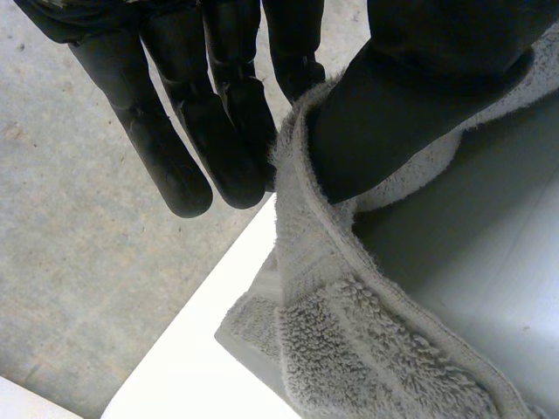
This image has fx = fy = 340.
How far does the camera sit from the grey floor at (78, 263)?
About 0.595 metres.
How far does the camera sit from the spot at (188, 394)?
About 0.402 metres.
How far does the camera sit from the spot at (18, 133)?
About 0.559 metres.
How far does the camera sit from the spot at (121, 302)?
About 0.621 metres.
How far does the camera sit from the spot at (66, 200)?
About 0.586 metres.
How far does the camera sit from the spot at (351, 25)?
About 0.787 metres.
